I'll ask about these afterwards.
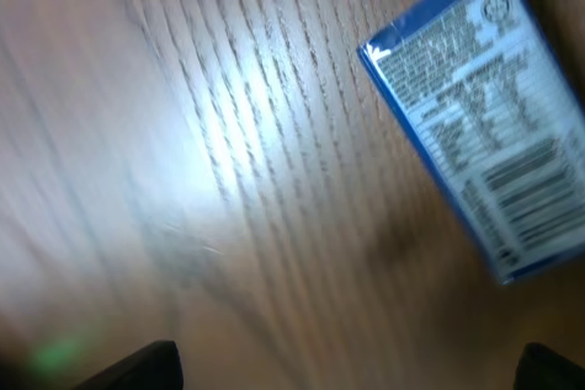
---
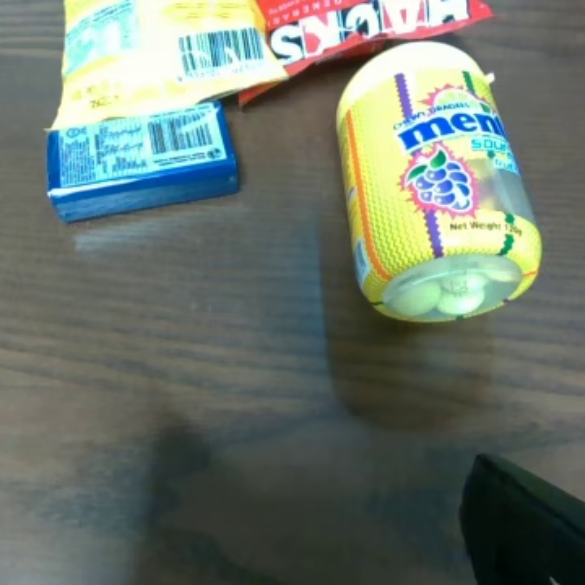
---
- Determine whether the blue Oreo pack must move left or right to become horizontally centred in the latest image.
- Right.
